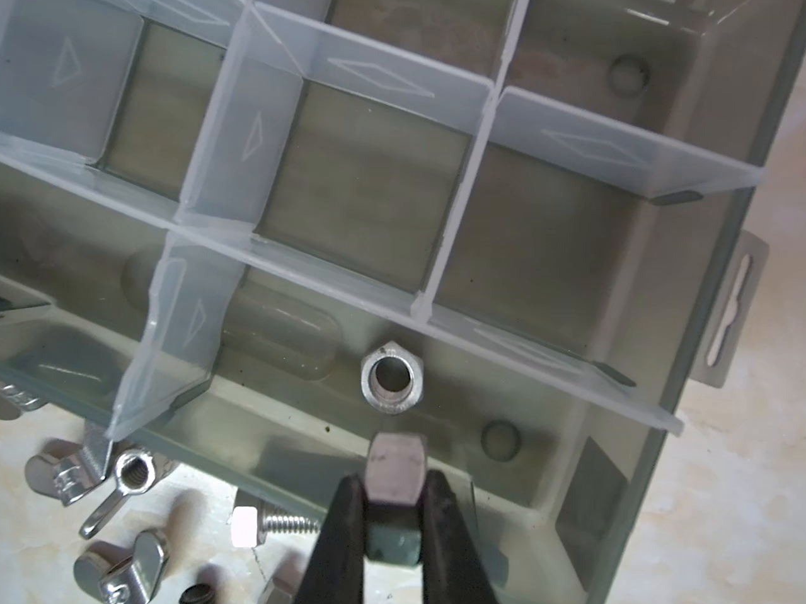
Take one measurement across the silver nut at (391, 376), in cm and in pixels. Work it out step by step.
Real size ≈ 2.6 cm
Endpoints: (391, 341), (391, 414)
Apparent size = 414 − 341 = 73 px
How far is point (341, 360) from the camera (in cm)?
17.5
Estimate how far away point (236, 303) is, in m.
0.177
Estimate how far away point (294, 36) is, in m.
0.133
